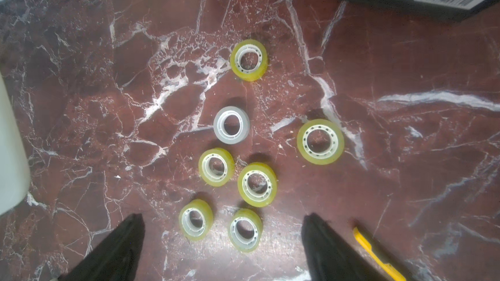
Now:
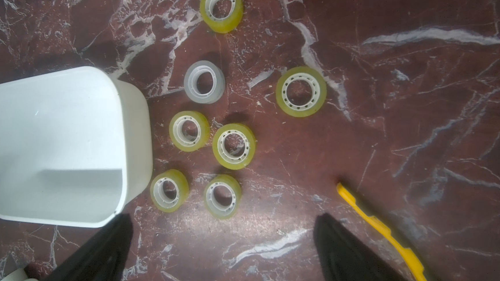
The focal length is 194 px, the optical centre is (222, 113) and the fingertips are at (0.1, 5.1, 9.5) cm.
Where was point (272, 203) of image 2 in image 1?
[291, 240]
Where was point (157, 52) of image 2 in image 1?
[189, 93]
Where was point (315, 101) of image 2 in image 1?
[334, 151]
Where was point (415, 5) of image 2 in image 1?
[427, 70]
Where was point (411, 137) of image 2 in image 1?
[425, 190]
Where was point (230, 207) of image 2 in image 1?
[252, 241]
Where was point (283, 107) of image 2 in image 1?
[303, 153]
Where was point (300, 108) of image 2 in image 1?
[319, 156]
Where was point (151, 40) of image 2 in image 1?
[184, 82]
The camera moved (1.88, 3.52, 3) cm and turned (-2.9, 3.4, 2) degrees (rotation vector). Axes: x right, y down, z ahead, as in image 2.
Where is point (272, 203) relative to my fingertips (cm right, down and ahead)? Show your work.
In image 1: (291, 240)
Lens distortion: small, but non-square pixels can throw off triangulation
Depth ≈ 22.2 cm
Right of the camera ≈ 5.8 cm
Down from the camera ≈ 9.6 cm
Offset = (right, down, depth) − fingertips = (5.8, 9.6, 22.2) − (0.1, 5.1, 9.5) = (5.7, 4.5, 12.7) cm
Between the fingers? no
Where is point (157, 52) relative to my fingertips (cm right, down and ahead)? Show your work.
In image 1: (189, 93)
Lens distortion: small, but non-square pixels can throw off triangulation
Depth ≈ 26.3 cm
Right of the camera ≈ -8.7 cm
Down from the camera ≈ -7.7 cm
Offset = (right, down, depth) − fingertips = (-8.7, -7.7, 26.3) − (0.1, 5.1, 9.5) = (-8.8, -12.8, 16.8) cm
Between the fingers? no
